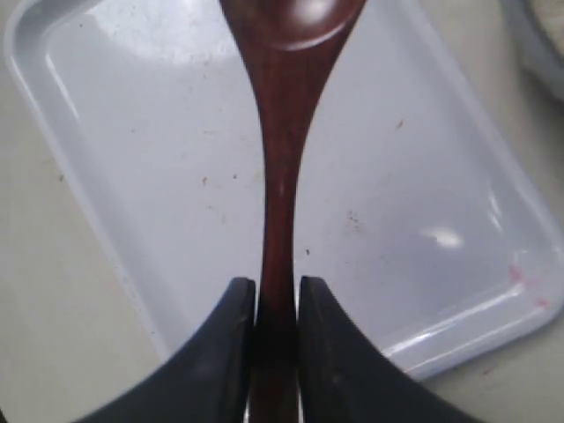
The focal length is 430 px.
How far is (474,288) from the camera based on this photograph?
0.660 feet

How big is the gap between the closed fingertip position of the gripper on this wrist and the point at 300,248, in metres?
0.10

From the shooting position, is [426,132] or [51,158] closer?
[426,132]

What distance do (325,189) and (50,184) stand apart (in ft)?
0.50

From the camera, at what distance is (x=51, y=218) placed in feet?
0.80

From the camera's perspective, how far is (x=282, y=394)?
0.347 ft

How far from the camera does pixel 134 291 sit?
23.1 centimetres

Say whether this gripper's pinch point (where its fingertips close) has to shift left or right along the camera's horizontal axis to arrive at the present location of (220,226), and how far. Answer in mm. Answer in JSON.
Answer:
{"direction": "left", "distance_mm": 31}

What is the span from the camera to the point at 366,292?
0.21 metres

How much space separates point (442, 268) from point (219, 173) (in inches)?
4.66

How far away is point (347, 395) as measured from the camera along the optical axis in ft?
0.22

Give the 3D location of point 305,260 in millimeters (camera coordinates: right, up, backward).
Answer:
(12, -33, -216)

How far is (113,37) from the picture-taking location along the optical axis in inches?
9.32

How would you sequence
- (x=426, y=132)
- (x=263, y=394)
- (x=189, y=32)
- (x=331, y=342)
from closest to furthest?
(x=331, y=342), (x=263, y=394), (x=426, y=132), (x=189, y=32)

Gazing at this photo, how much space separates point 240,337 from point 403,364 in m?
0.14

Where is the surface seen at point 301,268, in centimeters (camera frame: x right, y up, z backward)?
(1.0, -3.7, -21.7)

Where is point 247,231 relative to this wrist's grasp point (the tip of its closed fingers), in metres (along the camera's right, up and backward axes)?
(-0.017, 0.013, -0.102)

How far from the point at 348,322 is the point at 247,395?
1.15 inches

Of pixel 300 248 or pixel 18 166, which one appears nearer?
pixel 300 248

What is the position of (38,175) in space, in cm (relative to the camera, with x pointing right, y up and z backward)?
(-13.5, 1.0, -24.5)

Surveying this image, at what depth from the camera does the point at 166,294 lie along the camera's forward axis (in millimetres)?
229

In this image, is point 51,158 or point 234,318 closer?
point 234,318

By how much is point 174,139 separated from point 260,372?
152 mm

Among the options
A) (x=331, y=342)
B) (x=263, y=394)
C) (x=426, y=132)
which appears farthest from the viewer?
(x=426, y=132)

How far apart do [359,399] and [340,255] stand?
0.489 ft

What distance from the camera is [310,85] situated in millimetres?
104

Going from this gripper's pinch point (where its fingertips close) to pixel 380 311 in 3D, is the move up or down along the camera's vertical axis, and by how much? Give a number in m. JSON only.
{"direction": "down", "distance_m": 0.025}
